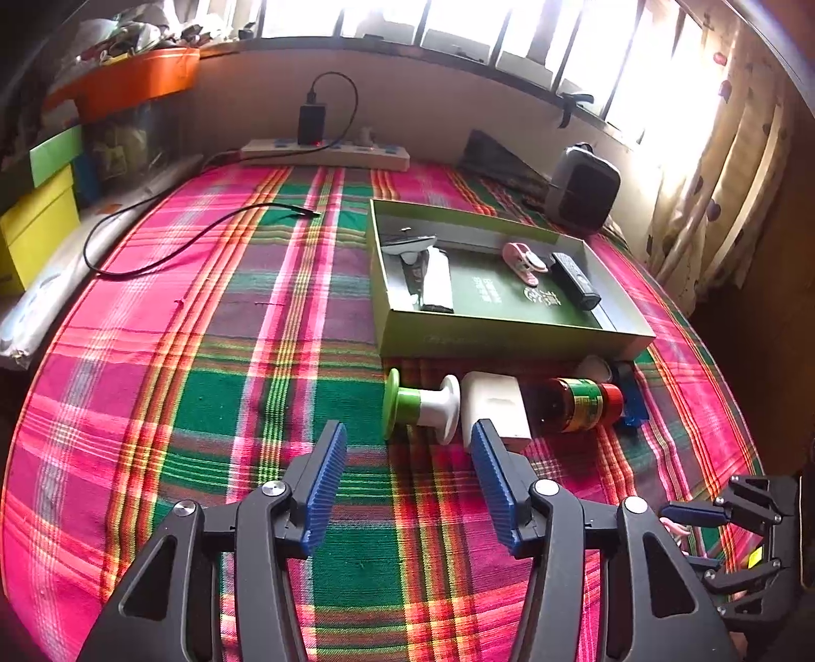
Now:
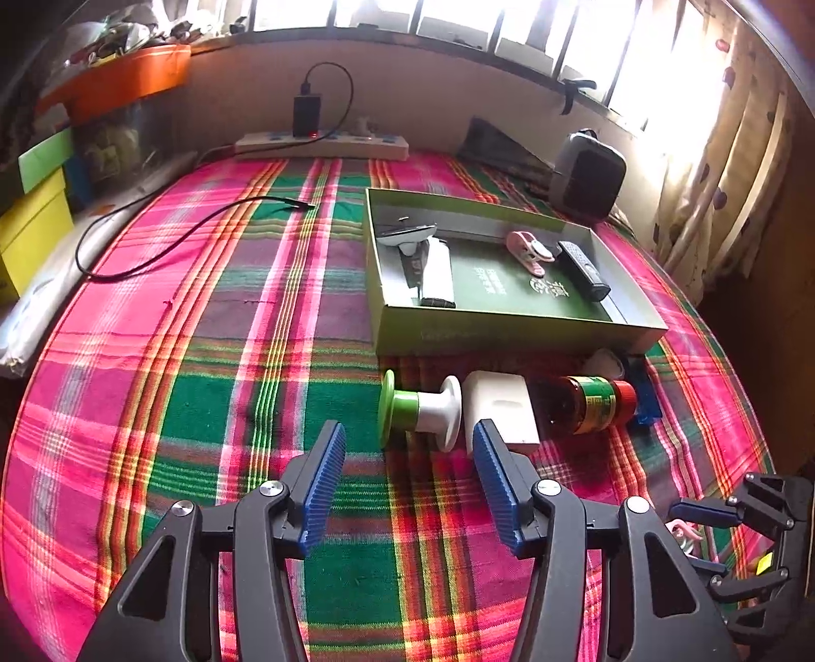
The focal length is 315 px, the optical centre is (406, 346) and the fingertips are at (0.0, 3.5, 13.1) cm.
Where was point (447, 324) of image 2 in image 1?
[447, 329]
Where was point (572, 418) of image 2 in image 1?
[561, 418]
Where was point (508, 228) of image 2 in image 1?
[504, 239]
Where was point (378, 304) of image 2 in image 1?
[383, 309]
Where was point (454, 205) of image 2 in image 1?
[453, 217]
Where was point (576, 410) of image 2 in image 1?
[566, 411]
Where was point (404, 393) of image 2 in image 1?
[408, 390]
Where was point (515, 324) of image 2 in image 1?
[509, 330]
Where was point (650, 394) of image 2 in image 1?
[638, 399]
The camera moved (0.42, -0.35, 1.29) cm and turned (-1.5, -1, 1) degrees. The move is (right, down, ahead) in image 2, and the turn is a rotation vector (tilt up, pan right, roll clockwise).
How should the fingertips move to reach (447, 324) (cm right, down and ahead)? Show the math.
In image 1: (447, 329)
Lens distortion: small
Without the rotation = (447, 329) rotated by (1.5, 1, -1) degrees = (452, 320)
Parallax in x = 452 − 447 = 5 px, too small to triangulate
Estimated depth ≈ 15.3 cm
Right of the camera = (x − centre x) × depth / focal length = (447 − 406) × 15.3 / 315 = 2.0 cm
Down from the camera = (y − centre y) × depth / focal length = (324 − 346) × 15.3 / 315 = -1.1 cm
From the fingertips = (right, down, depth) − fingertips = (2.0, -1.1, 15.3) − (0.0, 3.5, 13.1) = (2.0, -4.6, 2.2) cm
Between the fingers? no
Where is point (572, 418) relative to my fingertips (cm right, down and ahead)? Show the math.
In image 1: (561, 418)
Lens distortion: too large to triangulate
Estimated depth ≈ 14.2 cm
Right of the camera ≈ 8.5 cm
Down from the camera ≈ 3.7 cm
From the fingertips = (right, down, depth) − fingertips = (8.5, 3.7, 14.2) − (0.0, 3.5, 13.1) = (8.5, 0.2, 1.1) cm
Between the fingers? no
